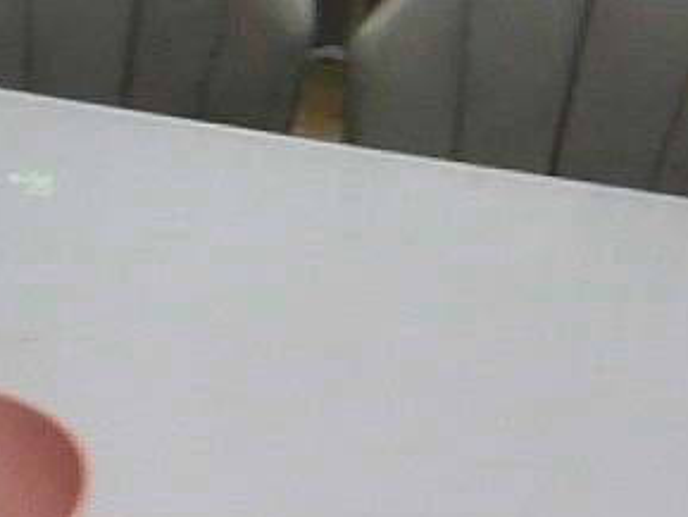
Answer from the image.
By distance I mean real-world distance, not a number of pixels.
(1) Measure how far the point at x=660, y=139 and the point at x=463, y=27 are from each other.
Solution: about 0.24 metres
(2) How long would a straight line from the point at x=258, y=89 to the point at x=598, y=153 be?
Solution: about 0.38 metres
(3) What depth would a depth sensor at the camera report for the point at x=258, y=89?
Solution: about 1.29 metres
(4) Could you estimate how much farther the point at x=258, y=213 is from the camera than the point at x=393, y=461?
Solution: about 0.26 metres
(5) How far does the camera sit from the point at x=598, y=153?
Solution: about 1.28 metres
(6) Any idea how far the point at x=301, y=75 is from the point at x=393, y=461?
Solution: about 0.81 metres
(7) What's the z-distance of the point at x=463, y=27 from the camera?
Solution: about 1.27 metres
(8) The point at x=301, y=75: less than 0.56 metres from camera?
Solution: no
